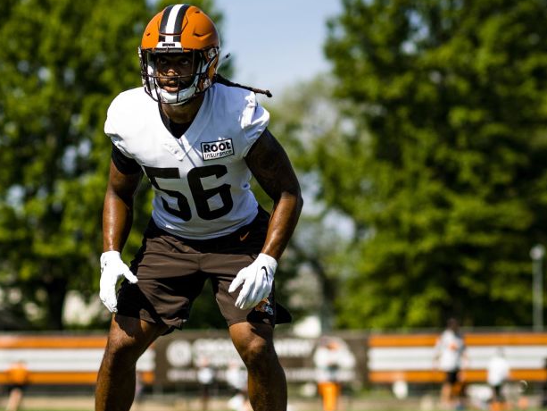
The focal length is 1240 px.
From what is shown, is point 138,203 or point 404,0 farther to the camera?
point 404,0

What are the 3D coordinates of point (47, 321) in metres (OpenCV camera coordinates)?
(-7.61, 3.91, 41.59)

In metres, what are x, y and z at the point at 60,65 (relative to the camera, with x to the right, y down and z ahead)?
(-7.05, -4.63, 40.87)

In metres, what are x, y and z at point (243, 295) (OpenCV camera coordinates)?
(-0.14, 0.41, 5.73)

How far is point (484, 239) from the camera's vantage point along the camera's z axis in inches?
1602

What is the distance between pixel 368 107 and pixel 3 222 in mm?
13482

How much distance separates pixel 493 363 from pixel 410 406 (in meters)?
4.61

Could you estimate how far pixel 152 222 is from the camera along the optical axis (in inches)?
248

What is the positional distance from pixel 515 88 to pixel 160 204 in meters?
37.0

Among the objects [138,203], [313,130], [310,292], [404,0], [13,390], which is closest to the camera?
[13,390]

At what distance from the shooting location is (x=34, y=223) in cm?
4038

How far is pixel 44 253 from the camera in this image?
38913 mm

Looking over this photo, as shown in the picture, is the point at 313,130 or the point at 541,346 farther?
the point at 313,130

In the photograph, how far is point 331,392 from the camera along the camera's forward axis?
26.6m

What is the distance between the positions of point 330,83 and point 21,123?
16.6 meters

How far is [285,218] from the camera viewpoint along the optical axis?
5.95 m

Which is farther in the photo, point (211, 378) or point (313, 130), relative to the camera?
point (313, 130)

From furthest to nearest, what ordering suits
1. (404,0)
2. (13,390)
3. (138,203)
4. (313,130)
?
(313,130) → (404,0) → (138,203) → (13,390)

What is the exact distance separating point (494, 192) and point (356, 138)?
5.74 metres

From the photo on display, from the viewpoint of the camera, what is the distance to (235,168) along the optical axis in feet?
19.5

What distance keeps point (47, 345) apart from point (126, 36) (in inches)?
449

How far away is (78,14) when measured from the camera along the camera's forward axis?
41.3m

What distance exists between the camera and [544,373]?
30.9 m
